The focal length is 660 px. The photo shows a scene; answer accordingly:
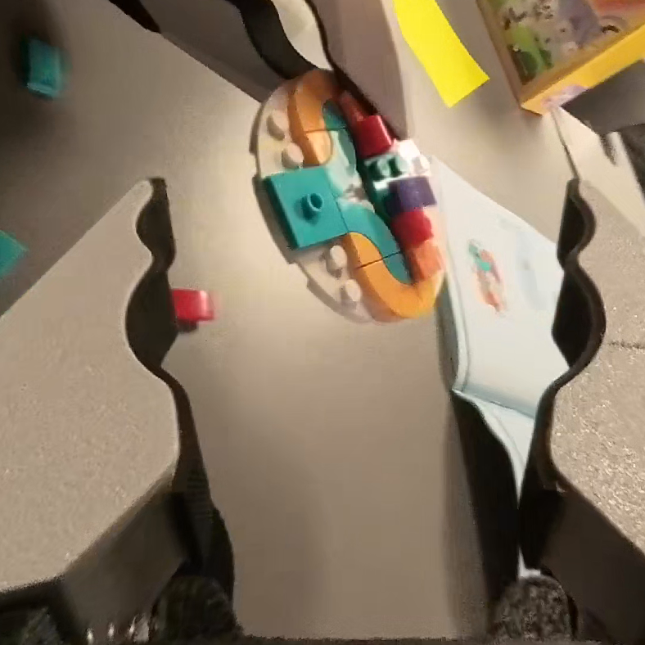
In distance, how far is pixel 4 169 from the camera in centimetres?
17.0

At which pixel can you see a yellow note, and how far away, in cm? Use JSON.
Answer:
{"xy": [433, 40], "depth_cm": 39.2}

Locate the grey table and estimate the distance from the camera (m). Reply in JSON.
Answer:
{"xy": [331, 474], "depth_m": 0.214}

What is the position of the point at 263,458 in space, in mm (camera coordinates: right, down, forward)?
(-16, 37, 198)

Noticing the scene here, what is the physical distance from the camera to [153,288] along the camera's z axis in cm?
10.4

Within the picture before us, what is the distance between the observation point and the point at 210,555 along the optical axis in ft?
0.578

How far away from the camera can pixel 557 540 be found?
0.242ft

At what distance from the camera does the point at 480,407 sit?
26.9 cm

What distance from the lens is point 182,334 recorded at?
19.2 centimetres

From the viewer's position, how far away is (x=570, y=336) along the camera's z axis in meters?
0.103

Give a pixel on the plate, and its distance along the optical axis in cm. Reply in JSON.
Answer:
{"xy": [331, 269], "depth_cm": 14.0}

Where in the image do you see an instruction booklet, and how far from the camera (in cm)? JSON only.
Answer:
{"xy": [493, 286], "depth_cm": 32.4}

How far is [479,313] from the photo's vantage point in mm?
303
